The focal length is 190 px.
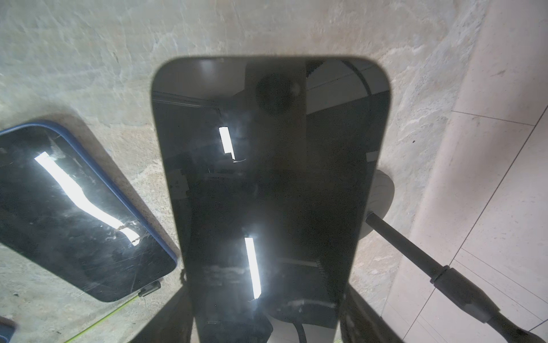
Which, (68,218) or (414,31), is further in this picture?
(414,31)

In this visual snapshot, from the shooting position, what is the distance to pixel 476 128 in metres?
0.27

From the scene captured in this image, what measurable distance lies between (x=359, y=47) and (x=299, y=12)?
63 millimetres

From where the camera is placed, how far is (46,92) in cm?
10.2

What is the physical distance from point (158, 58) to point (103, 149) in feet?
0.21

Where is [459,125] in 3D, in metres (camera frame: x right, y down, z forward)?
(0.281, -0.073, 0.280)

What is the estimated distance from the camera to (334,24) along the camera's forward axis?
0.475 feet

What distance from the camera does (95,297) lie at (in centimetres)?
16.9

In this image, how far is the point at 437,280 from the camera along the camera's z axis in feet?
0.60

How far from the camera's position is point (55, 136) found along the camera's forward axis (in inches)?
4.13

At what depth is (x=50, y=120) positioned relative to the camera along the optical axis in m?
0.11

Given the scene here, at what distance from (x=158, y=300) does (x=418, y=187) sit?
1.339 ft

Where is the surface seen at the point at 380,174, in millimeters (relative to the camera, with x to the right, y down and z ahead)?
(146, -4, 248)

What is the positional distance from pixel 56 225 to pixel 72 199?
0.067 ft

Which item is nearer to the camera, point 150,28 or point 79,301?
point 150,28

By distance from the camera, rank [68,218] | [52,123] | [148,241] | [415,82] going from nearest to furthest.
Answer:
[52,123] → [68,218] → [148,241] → [415,82]

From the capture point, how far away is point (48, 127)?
0.10 metres
